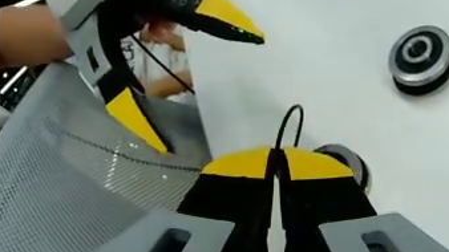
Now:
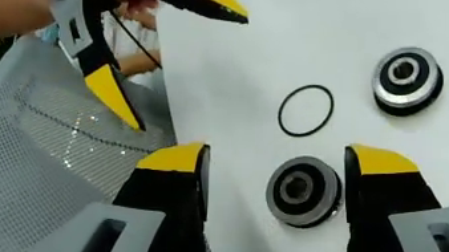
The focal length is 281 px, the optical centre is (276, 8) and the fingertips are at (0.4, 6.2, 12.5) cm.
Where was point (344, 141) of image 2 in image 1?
[367, 127]
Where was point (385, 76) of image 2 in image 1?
[401, 57]
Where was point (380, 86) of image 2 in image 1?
[397, 68]
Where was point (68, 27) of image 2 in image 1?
[86, 56]
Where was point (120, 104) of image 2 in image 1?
[145, 128]
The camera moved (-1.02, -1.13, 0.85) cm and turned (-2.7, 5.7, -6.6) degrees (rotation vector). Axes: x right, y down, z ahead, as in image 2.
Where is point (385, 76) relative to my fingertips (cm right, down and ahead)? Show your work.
Same point in image 1: (401, 57)
Lens distortion: significant, but it mostly cancels in the depth
With the camera's turn undone = (401, 57) rotated by (2.7, -5.7, 6.6) degrees = (363, 54)
Parallax in x = 363 − 385 = -22 px
Pixels from centre = 363 − 276 = 87 px
Depth = (focal length × move right − pixels from centre × move ahead) ÷ parallax = (281 × (-1.02) − 87 × 0.85) ÷ (-22) = (-286.62 − 73.95) ÷ (-22) = -360.57 ÷ (-22) = 16.4 cm
Right of the camera ≈ 6.9 cm
Down from the camera ≈ 4.3 cm
Offset = (right, down, depth) − fingertips = (6.9, 4.3, 16.4) − (0.4, 6.2, 12.5) = (6.5, -1.9, 3.9) cm
Is that point where the fingertips would close? no
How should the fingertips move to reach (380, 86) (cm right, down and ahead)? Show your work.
Same point in image 1: (397, 68)
Lens distortion: significant, but it mostly cancels in the depth
With the camera's turn undone = (397, 68) rotated by (2.7, -5.7, 6.6) degrees = (358, 64)
Parallax in x = 358 − 380 = -22 px
Pixels from centre = 358 − 276 = 82 px
Depth = (focal length × move right − pixels from centre × move ahead) ÷ parallax = (281 × (-1.02) − 82 × 0.85) ÷ (-22) = (-286.62 − 69.7) ÷ (-22) = -356.32 ÷ (-22) = 16.2 cm
Right of the camera ≈ 6.5 cm
Down from the camera ≈ 4.9 cm
Offset = (right, down, depth) − fingertips = (6.5, 4.9, 16.2) − (0.4, 6.2, 12.5) = (6.1, -1.3, 3.7) cm
Is that point where the fingertips would close? no
